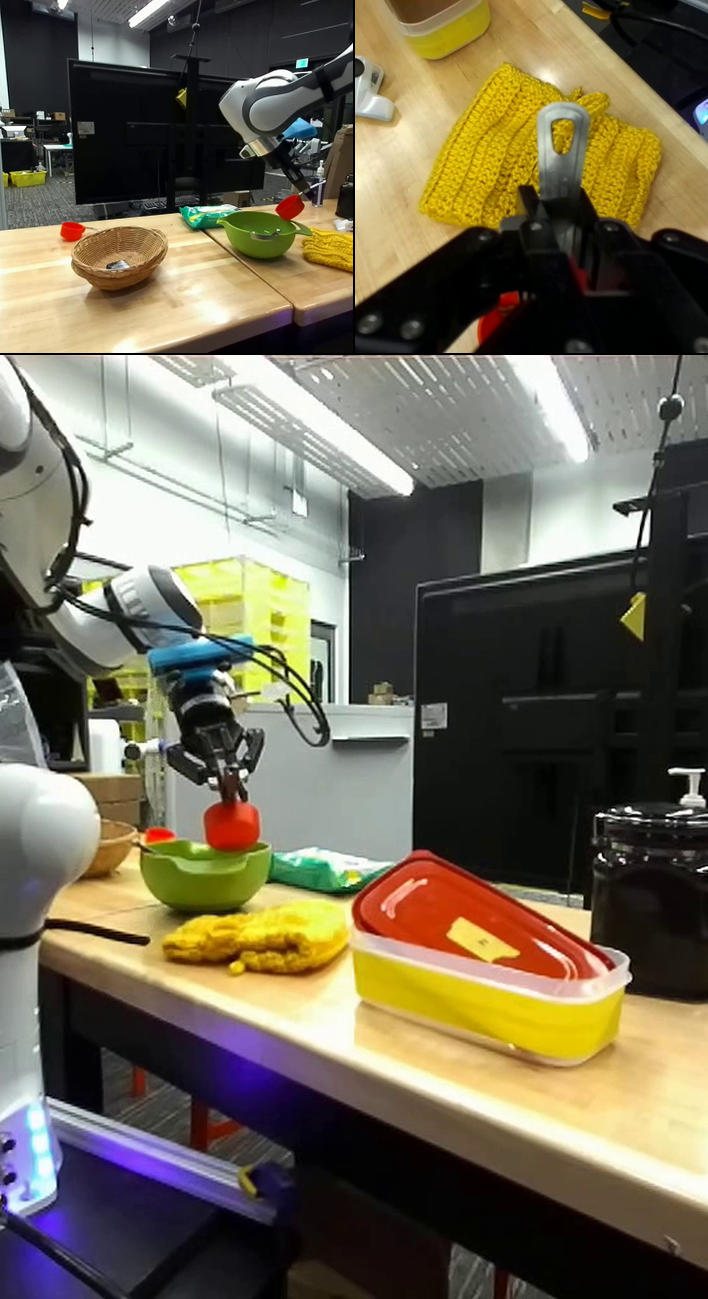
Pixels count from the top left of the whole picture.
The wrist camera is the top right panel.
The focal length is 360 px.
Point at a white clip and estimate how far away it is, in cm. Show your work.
Location: (359, 93)
Edges: (357, 115), (365, 58)
Apparent size = √((365 − 357)² + (115 − 58)²) = 58 px
Actual size ≈ 6.5 cm
Depth = focal length × actual size / apparent size = 360 × 6.5 / 58 = 40.3 cm
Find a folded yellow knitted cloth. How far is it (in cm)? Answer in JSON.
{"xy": [489, 166], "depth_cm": 32.4}
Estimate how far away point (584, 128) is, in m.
0.139
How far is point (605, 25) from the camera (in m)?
0.634
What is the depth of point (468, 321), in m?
0.114
